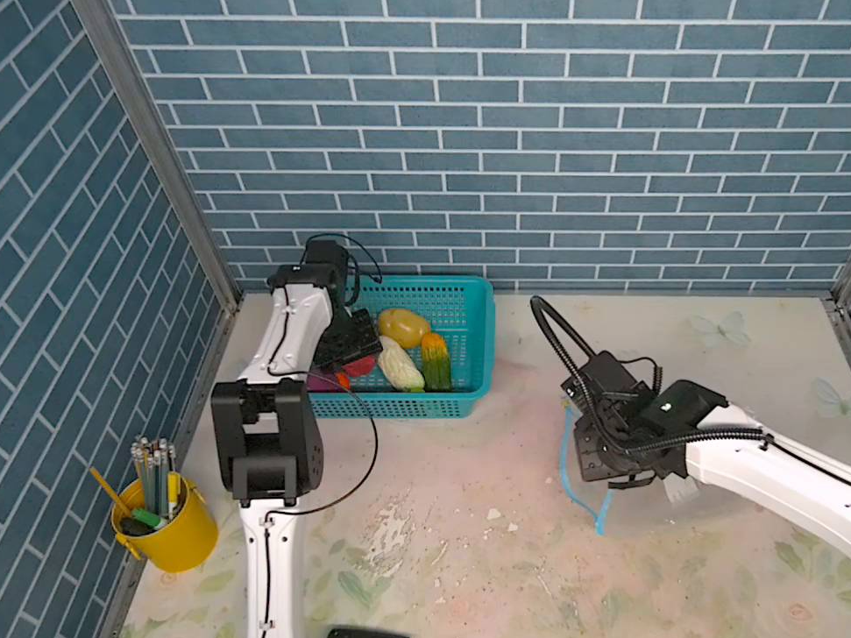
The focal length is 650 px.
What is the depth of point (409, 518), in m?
0.945
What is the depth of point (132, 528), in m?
0.806
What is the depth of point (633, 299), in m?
1.243
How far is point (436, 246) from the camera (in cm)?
118.4
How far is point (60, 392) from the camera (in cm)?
80.0
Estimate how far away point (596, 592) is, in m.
0.877
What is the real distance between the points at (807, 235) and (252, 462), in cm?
100.8
